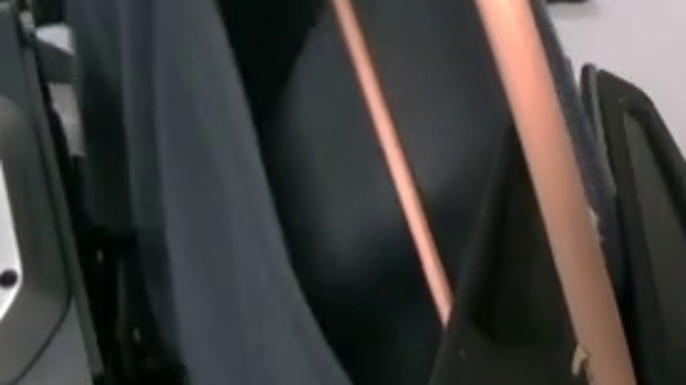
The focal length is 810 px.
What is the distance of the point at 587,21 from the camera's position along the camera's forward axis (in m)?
1.294

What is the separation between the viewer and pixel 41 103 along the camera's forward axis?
0.397 m

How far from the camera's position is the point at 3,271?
0.364 m

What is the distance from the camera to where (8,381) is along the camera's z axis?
0.370 metres

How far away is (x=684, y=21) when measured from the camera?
52.57 inches

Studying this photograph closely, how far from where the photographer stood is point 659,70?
1.295 m

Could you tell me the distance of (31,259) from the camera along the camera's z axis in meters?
0.369
